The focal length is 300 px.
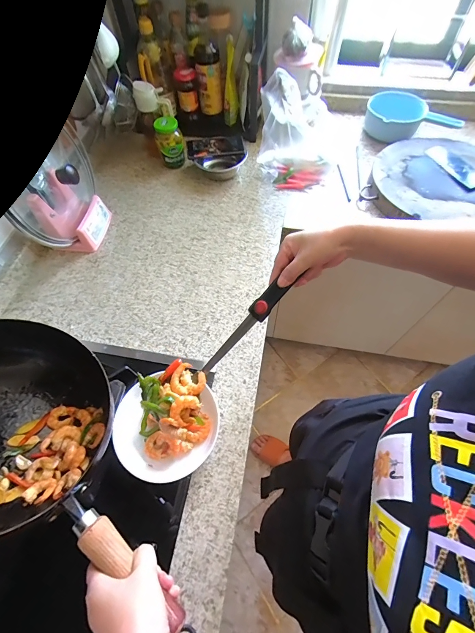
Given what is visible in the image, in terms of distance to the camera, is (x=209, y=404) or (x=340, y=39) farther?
(x=340, y=39)

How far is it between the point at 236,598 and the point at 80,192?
1374 millimetres

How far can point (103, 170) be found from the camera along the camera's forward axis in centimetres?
90.5

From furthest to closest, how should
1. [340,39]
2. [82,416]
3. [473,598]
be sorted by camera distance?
1. [340,39]
2. [82,416]
3. [473,598]

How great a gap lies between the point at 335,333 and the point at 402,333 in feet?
0.869

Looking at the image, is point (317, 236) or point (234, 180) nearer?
point (317, 236)

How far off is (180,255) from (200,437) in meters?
0.424

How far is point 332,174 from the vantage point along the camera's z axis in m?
0.836

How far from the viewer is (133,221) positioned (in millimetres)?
791

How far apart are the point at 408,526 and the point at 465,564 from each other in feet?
0.102

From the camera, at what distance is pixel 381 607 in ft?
0.596

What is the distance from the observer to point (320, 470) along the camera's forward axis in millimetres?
358

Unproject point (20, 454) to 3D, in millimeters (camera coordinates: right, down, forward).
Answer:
(-318, 203, 441)

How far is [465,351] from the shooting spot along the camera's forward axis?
1.208 meters

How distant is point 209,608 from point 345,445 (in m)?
0.312

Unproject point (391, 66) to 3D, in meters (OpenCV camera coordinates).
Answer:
(0.471, -0.767, 0.920)

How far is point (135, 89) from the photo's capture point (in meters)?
0.793

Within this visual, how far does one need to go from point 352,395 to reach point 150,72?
1388 millimetres

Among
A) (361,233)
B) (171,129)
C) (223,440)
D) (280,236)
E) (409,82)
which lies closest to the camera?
(361,233)

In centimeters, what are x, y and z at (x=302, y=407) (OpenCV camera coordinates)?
(29.4, 41.5, 136.3)

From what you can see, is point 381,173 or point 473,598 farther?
point 381,173

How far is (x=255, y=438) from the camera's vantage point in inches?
49.93

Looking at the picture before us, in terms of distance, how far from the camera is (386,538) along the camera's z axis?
0.197 metres
